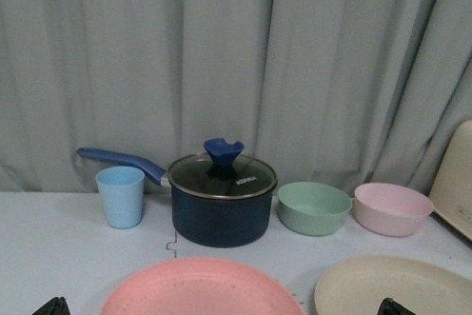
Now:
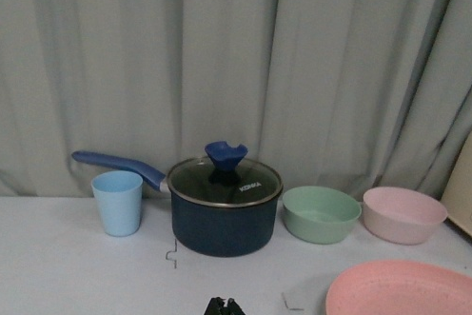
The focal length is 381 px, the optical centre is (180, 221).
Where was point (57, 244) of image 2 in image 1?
[63, 235]
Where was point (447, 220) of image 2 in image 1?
[433, 213]
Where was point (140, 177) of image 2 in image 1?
[142, 172]
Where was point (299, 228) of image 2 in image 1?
[293, 221]
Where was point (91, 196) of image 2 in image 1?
[95, 191]
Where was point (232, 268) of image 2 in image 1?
[229, 258]
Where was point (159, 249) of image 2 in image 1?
[160, 240]
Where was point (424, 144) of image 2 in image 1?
[412, 142]
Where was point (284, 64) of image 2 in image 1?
[278, 65]
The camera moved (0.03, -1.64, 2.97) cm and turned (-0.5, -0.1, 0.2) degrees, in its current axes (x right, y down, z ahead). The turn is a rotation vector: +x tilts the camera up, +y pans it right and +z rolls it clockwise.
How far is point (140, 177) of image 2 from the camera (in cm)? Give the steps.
Match in image 1: (142, 172)
Lens distortion: small
With the camera's turn undone = (142, 172) rotated by (0.5, 0.1, -0.2) degrees = (142, 169)
Parallax in y = 169 - 177 = -8 px, too small to triangulate
Depth ≈ 58.0 cm
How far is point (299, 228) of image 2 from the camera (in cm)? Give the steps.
Match in image 1: (293, 221)
Lens distortion: small
With the camera's turn undone = (293, 221) rotated by (0.5, 0.1, -0.2) degrees = (294, 217)
Parallax in y = 217 - 228 = -11 px
Pixels from centre = 217 - 221 = -4 px
Depth = (focal length * move down - pixels from centre * move ahead) / parallax = (381 * (-1.64) - (-4) * 2.97) / (-11) = (-624.84 - (-11.88)) / (-11) = -612.96 / (-11) = 55.7 cm
